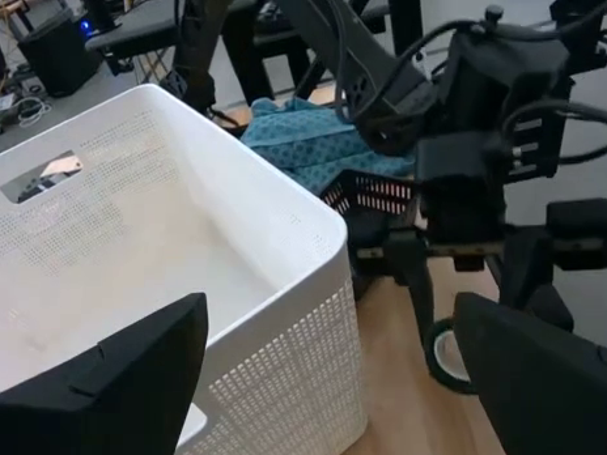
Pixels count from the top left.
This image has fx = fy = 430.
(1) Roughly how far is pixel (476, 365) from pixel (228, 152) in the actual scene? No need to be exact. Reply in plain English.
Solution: I get 11 inches.
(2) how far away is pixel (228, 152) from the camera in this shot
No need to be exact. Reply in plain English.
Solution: 13 inches, roughly.
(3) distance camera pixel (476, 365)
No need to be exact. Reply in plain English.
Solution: I'd estimate 4 inches.
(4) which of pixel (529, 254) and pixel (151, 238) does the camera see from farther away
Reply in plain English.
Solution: It would be pixel (151, 238).
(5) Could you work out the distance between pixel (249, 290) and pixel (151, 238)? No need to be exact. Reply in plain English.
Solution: Roughly 6 inches.
